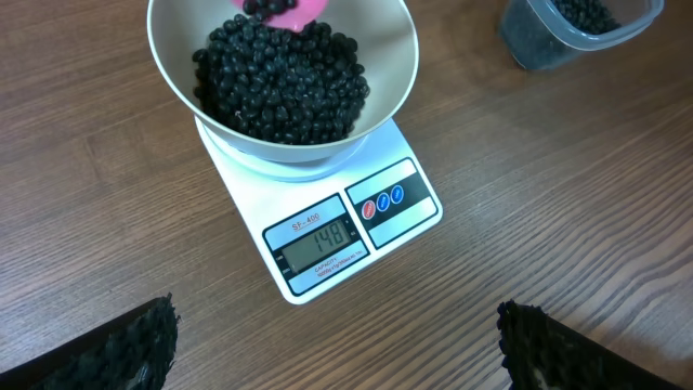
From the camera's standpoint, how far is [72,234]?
0.822ft

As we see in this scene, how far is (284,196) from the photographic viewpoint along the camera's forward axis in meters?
0.267

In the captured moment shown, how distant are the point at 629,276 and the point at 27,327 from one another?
0.502 meters

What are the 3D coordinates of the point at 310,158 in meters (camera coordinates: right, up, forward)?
(-0.025, 0.024, 0.225)

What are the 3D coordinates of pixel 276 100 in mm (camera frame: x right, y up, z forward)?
(-50, 67, 244)

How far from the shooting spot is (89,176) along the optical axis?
0.866ft

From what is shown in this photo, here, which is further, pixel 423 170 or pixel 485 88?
pixel 485 88

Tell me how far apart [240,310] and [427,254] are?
158 mm

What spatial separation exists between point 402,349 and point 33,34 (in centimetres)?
39.4

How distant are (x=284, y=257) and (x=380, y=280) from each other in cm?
8.3

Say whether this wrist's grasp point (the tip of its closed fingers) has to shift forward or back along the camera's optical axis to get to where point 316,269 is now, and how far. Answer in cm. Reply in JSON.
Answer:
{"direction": "forward", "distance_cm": 16.8}

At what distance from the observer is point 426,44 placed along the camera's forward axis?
14.66 inches

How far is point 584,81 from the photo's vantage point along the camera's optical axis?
408 millimetres

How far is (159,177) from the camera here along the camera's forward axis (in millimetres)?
275

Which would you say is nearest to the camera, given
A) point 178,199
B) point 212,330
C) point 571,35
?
point 212,330

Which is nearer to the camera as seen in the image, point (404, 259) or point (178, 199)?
point (178, 199)

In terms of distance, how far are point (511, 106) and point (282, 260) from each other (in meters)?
0.288

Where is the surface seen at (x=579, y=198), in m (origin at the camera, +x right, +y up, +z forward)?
(0.236, -0.003, 0.357)

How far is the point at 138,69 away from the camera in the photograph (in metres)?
0.296

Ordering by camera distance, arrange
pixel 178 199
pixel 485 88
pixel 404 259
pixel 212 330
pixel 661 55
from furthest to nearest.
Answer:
pixel 661 55 → pixel 485 88 → pixel 404 259 → pixel 178 199 → pixel 212 330

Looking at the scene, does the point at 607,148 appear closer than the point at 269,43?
No

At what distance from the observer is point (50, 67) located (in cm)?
28.1

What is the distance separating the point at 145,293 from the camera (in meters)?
0.250

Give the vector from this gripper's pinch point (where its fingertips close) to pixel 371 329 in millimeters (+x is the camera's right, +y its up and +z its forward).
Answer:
(19, -71, 181)

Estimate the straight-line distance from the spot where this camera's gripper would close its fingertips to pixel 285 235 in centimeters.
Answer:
17.2

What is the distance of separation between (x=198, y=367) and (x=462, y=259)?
0.738 feet

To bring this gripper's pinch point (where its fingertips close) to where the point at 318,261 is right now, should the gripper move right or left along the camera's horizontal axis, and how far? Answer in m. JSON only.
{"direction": "left", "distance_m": 0.022}
